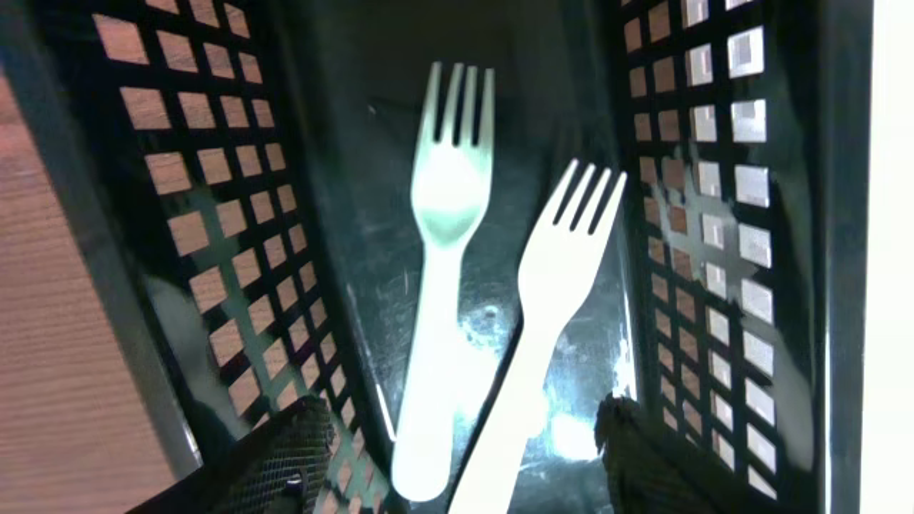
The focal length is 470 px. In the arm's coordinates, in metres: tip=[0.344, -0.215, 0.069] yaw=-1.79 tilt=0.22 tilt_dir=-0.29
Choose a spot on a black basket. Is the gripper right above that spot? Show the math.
Black basket: at (220, 112)
Spot straight below the gripper: (455, 304)
Error right in the picture ≈ -0.058 m
Error up in the picture ≈ 0.063 m
Picture right, in the arm's axes = (cos(yaw), sin(yaw)) = (cos(-1.79), sin(-1.79)) = (-0.217, -0.976)
Picture up, in the arm's axes = (-sin(yaw), cos(yaw)) = (0.976, -0.217)
Move = error right · picture right + error up · picture up = -0.058 · (-0.217, -0.976) + 0.063 · (0.976, -0.217) = (0.074, 0.043) m
New position = tip + move = (0.344, -0.215) + (0.074, 0.043) = (0.418, -0.172) m
Length of the move = √(0.074² + 0.043²) = 0.086 m
Lined up (within 0.02 m)? 0.086 ≥ 0.02, so no
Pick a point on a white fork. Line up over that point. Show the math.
White fork: at (563, 254)
Spot straight below the gripper: (455, 304)
Error right in the picture ≈ 0.037 m
Error up in the picture ≈ 0.019 m
Picture right, in the arm's axes = (cos(yaw), sin(yaw)) = (cos(-1.79), sin(-1.79)) = (-0.217, -0.976)
Picture up, in the arm's axes = (-sin(yaw), cos(yaw)) = (0.976, -0.217)
Move = error right · picture right + error up · picture up = 0.037 · (-0.217, -0.976) + 0.019 · (0.976, -0.217) = (0.011, -0.040) m
New position = tip + move = (0.344, -0.215) + (0.011, -0.040) = (0.355, -0.255) m
Length of the move = √(0.011² + (-0.040)²) = 0.041 m
Already lined up (within 0.02 m)? 0.041 ≥ 0.02, so no
